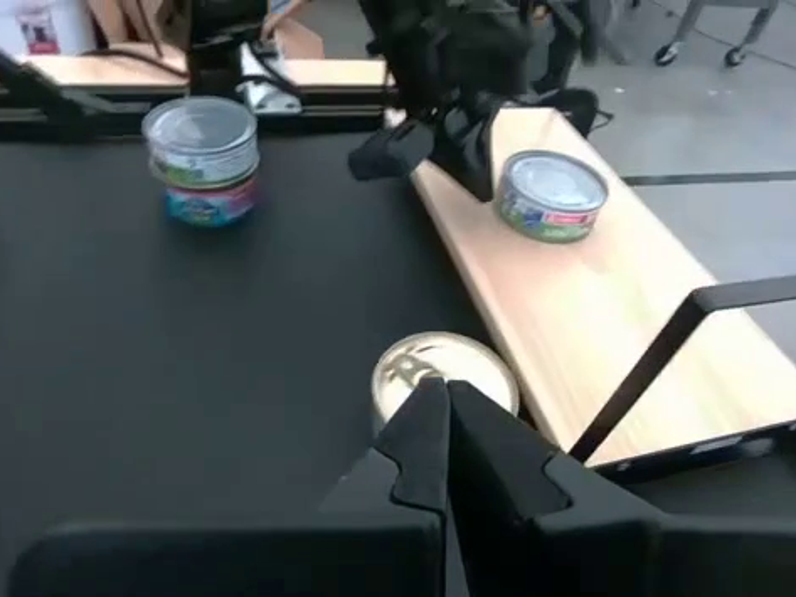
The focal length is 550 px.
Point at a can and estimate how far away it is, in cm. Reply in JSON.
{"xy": [551, 192], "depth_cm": 42.3}
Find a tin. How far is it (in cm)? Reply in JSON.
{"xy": [431, 353], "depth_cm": 34.1}
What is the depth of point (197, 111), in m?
0.443
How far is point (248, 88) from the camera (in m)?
0.574
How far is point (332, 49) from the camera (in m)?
2.906
